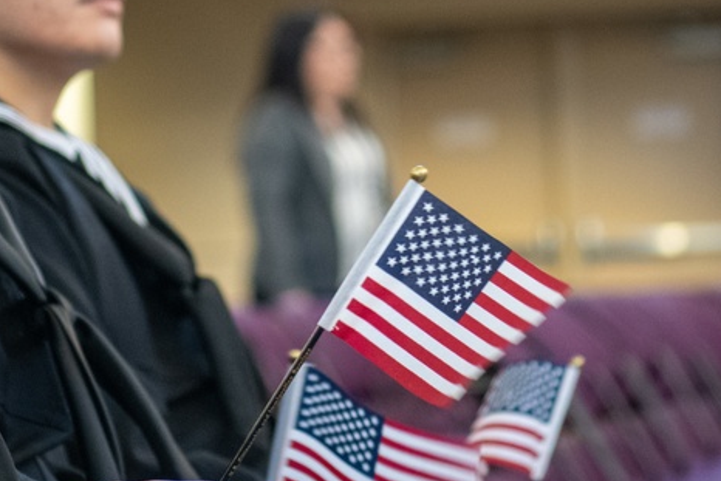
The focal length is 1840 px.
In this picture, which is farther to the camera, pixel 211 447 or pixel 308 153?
pixel 308 153

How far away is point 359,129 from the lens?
7.22m

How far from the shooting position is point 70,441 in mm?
2374

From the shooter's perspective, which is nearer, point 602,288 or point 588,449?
point 588,449

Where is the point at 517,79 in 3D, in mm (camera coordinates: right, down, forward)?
(929, -955, 11003)

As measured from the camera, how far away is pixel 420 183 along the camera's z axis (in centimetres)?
207

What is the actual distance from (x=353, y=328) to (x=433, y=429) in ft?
11.0

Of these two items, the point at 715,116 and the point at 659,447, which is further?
the point at 715,116

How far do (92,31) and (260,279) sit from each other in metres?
3.87

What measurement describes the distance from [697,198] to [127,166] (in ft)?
10.9

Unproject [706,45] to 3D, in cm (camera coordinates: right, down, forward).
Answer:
(203, -115, 1098)

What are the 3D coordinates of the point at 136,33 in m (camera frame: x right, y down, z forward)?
(-1.28, -1.19, 10.48)

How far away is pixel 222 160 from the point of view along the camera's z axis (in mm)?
10624

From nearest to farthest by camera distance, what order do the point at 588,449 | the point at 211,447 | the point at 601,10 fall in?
the point at 211,447 < the point at 588,449 < the point at 601,10

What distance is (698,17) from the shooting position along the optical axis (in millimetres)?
10946

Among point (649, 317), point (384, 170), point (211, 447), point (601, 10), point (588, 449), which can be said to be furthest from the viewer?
point (601, 10)

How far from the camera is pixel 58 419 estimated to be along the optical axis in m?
2.34

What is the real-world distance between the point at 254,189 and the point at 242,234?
3836mm

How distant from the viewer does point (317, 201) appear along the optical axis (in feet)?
22.3

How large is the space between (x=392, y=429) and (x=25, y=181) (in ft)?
2.19

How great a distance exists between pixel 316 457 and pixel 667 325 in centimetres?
384

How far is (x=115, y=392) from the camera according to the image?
2.41m

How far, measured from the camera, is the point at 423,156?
11.1 metres
